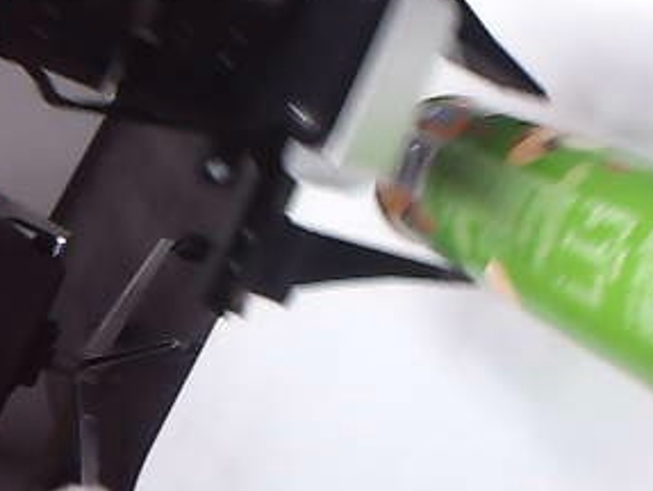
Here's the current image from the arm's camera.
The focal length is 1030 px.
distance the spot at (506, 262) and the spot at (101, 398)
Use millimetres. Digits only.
2395
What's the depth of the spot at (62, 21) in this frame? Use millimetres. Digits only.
347
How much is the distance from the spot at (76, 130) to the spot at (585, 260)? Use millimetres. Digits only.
3012
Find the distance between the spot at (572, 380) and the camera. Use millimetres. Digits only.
394
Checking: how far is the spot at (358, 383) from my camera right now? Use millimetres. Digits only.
519
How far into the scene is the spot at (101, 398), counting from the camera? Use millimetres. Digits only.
2643
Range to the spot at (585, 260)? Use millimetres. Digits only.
310
